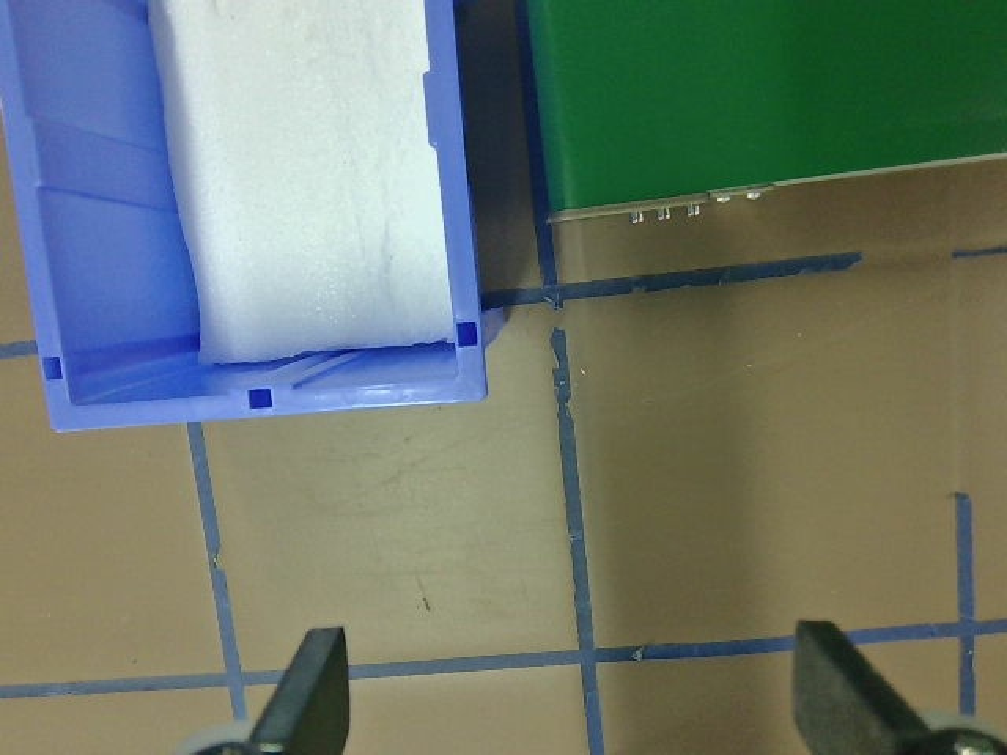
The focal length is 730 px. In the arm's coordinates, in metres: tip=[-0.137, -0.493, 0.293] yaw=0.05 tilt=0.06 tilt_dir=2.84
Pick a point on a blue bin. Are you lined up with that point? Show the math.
Blue bin: at (106, 255)
Where the gripper would land: (558, 426)
Offset right in the image ≈ -0.223 m
Offset up in the image ≈ 0.105 m
Image right, in the arm's axes = (cos(yaw), sin(yaw)) = (cos(0.05), sin(0.05)) = (0.999, 0.050)
Image up, in the arm's axes = (-sin(yaw), cos(yaw)) = (-0.050, 0.999)
Move = offset right × image right + offset up × image up = -0.223 × (0.999, 0.050) + 0.105 × (-0.050, 0.999) = (-0.228, 0.094) m
New position = tip + move = (-0.137, -0.493) + (-0.228, 0.094) = (-0.365, -0.399) m
Distance to move = √((-0.228)² + 0.094²) = 0.247 m
Lined up (within 0.02 m)? 0.247 ≥ 0.02, so no
